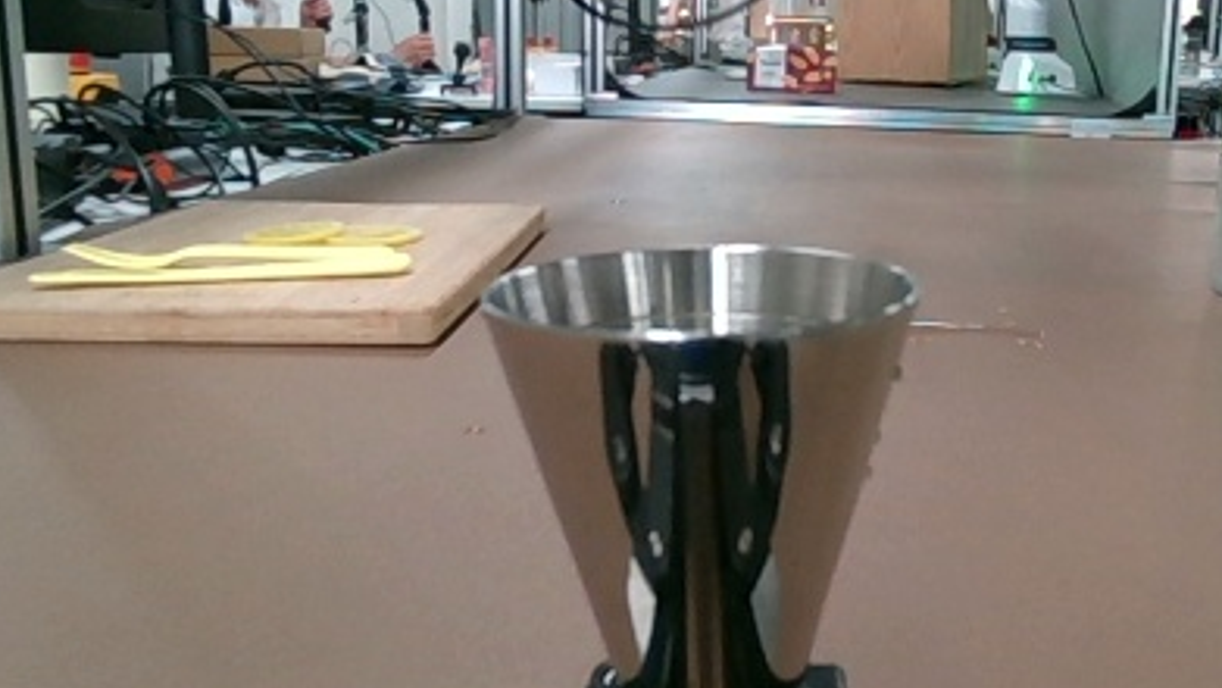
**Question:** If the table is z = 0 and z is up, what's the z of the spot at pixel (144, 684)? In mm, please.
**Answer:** 0 millimeters

